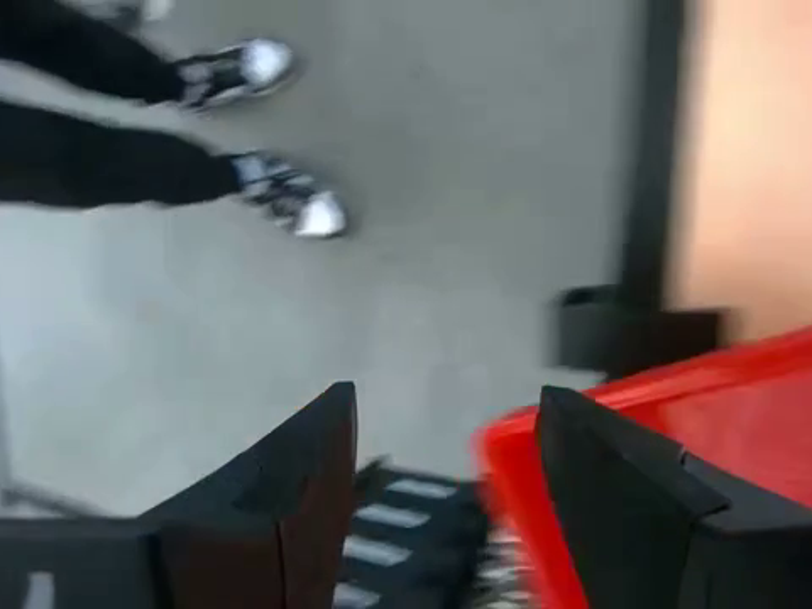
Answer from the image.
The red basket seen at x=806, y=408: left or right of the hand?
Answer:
right
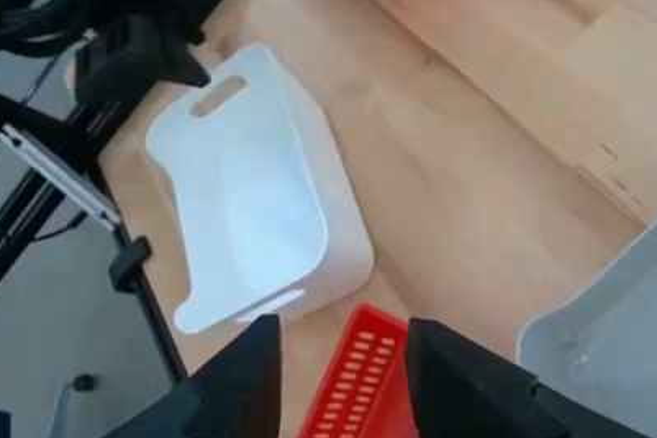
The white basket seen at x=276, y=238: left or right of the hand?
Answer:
left
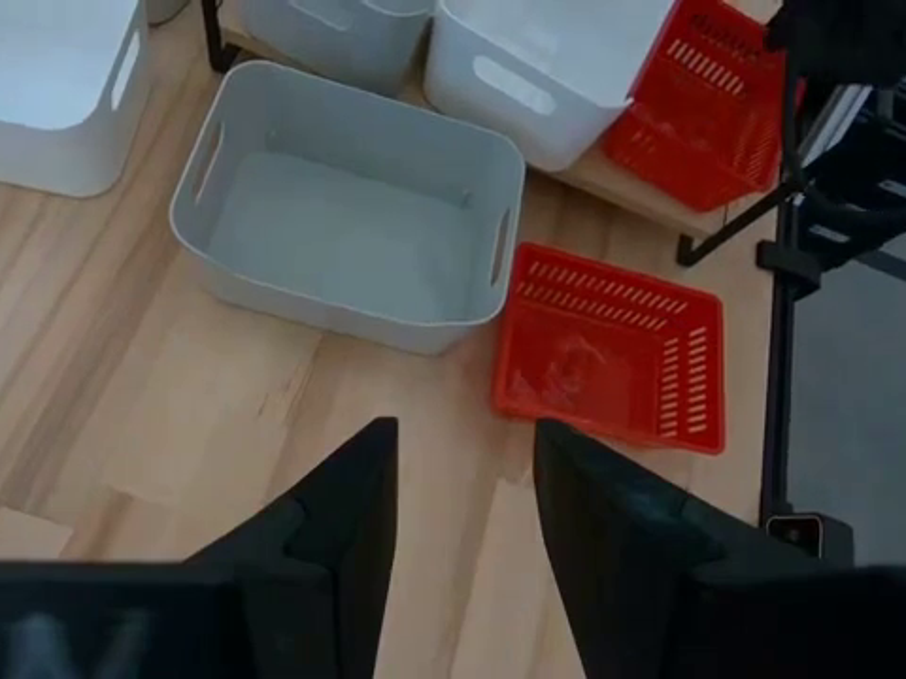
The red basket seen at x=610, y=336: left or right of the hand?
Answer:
right
